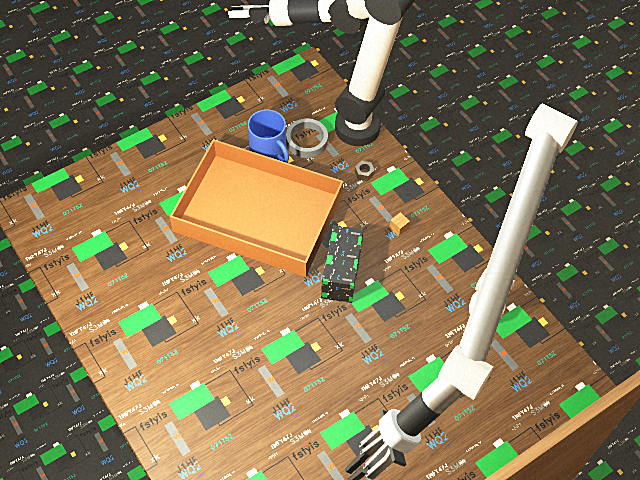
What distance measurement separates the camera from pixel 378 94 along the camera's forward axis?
2.069 metres

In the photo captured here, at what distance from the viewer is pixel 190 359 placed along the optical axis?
6.116ft

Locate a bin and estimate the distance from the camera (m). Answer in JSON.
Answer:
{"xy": [257, 207], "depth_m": 2.054}

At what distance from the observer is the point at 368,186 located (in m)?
2.094

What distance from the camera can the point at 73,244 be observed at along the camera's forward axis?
6.557ft

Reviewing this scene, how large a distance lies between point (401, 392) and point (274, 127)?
2.220 feet

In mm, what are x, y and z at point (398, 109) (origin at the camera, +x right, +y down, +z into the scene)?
(258, -429, 3085)

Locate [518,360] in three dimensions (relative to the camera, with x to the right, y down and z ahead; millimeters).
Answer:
(397, 241, 1878)

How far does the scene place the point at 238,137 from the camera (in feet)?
7.082

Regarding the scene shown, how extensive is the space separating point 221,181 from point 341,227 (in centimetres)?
31.9

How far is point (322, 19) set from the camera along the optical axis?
2019 mm

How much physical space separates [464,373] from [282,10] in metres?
1.036

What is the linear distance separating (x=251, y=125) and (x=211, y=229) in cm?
27.7

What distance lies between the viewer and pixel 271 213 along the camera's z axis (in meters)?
2.047

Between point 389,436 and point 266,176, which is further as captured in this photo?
point 266,176

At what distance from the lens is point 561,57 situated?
322.2 centimetres

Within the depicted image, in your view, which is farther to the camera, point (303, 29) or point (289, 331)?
point (303, 29)

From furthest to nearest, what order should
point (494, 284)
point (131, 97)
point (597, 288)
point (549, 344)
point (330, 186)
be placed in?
point (131, 97), point (597, 288), point (330, 186), point (549, 344), point (494, 284)
